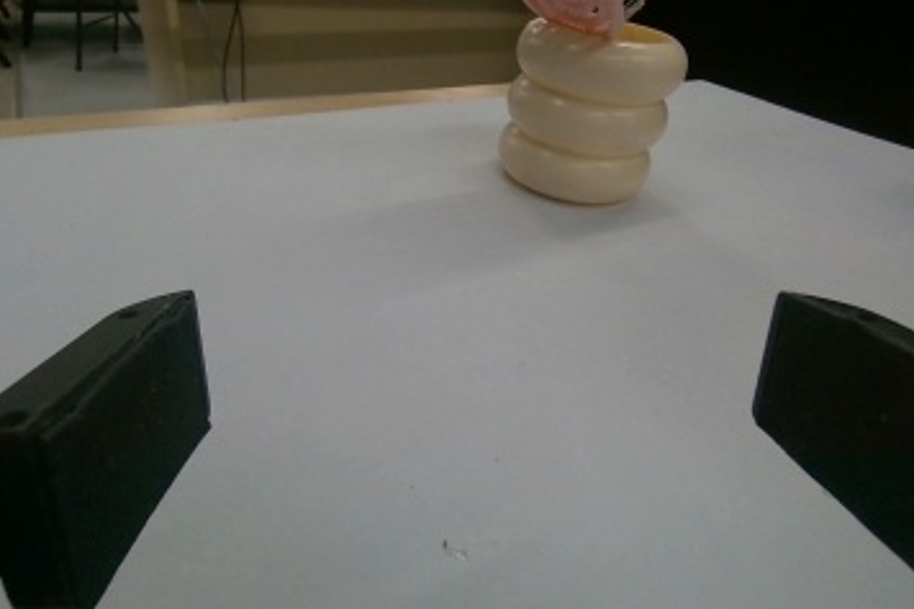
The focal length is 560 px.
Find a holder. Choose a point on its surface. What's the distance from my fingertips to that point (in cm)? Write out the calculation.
Where the fingertips would meet: at (470, 310), depth ≈ 11.2 cm
Holder: at (591, 111), depth ≈ 32.8 cm
Ahead = object depth − fingertip depth = 32.8 − 11.2 = 21.6 cm
Right of the fingertips ≈ 9.1 cm
Down from the fingertips ≈ -11.4 cm
Total distance = √(ahead² + right² + down²) = √(21.6² + 9.1² + (-11.4)²) = 26.1 cm
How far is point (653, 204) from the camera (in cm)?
38.1
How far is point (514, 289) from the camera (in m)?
0.28
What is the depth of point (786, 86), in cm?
117.3
